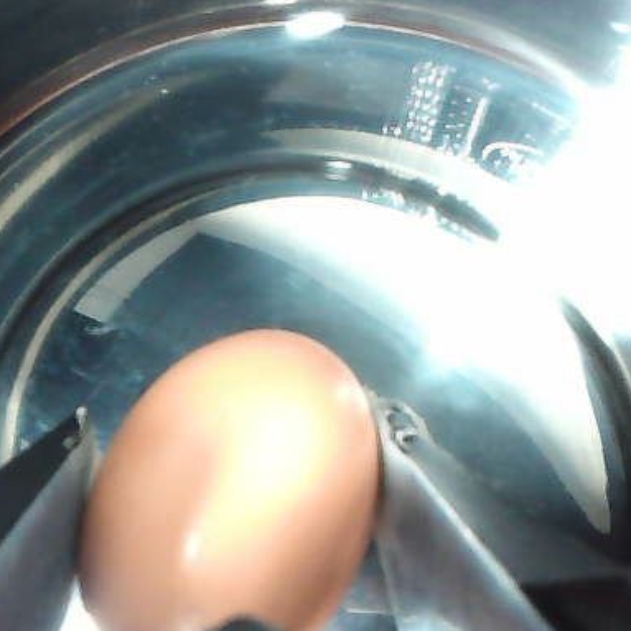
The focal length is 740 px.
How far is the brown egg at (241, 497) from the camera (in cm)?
11.0
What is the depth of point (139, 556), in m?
0.097
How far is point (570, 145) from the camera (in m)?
0.128
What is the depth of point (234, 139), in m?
0.155
